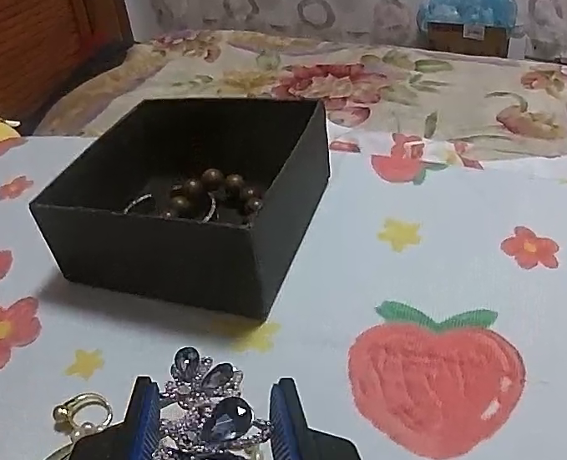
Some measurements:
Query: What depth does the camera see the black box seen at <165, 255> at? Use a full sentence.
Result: From the lens, the black box seen at <165, 255> is about 23.7 cm away.
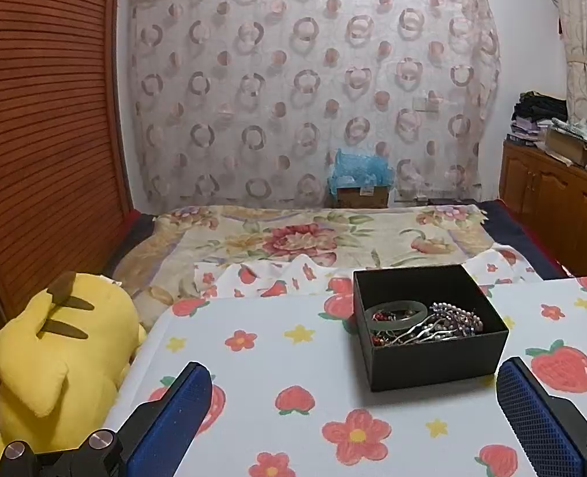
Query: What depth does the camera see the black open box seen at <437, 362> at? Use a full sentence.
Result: From the lens, the black open box seen at <437, 362> is about 27.8 cm away.
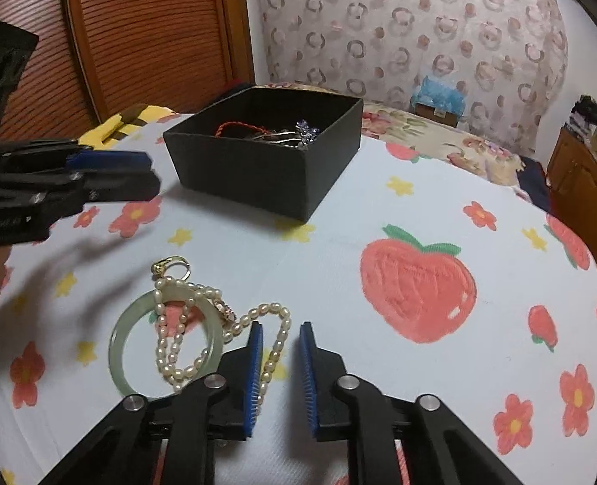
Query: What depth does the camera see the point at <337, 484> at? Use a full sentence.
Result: From the lens, the point at <337, 484> is about 7.7 cm away.
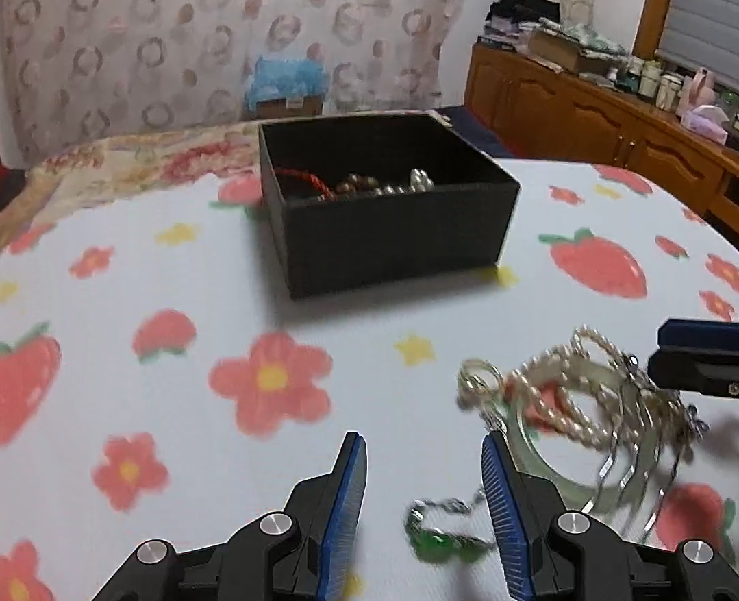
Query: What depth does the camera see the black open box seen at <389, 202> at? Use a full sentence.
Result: From the lens, the black open box seen at <389, 202> is about 19.7 cm away.
